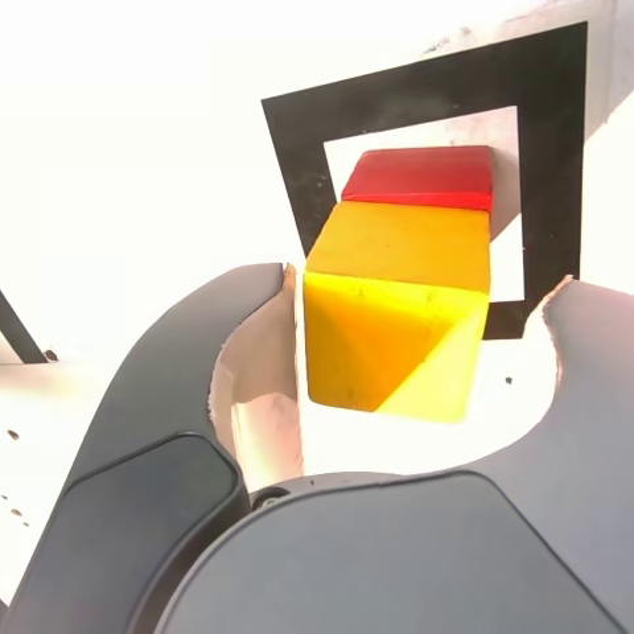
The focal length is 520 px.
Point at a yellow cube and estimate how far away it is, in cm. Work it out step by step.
Pixel: (395, 278)
Opposite edges: (305, 302), (485, 318)
Size in pixels = sqrt((485 - 305)^2 + (318 - 302)^2) = 181 px
Real size ≈ 3.7 cm
Depth = focal length * real size / size in pixels = 520 * 3.7 / 181 = 10.6 cm
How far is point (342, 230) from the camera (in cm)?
12.5
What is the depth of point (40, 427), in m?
0.34
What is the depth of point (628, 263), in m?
0.17
